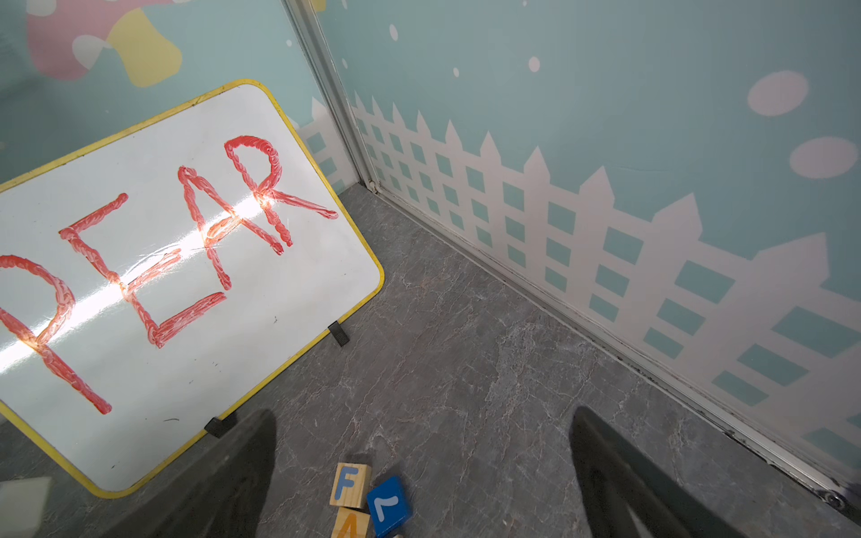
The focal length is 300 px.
Question: I need to point straight at the block at (351,484). How much left/right, how much up/down, in centimetres? No need to be exact.
Answer: 7 centimeters to the left; 20 centimeters down

Question: Is the whiteboard at (252,320) within a radius of 13 centimeters around the gripper fingertips? Return a boolean.
Answer: false

Question: From the tips of the fingers, how far forward along the approach axis is the block at (351,484), in centimetres? No need to be exact.
Answer: 10 centimeters

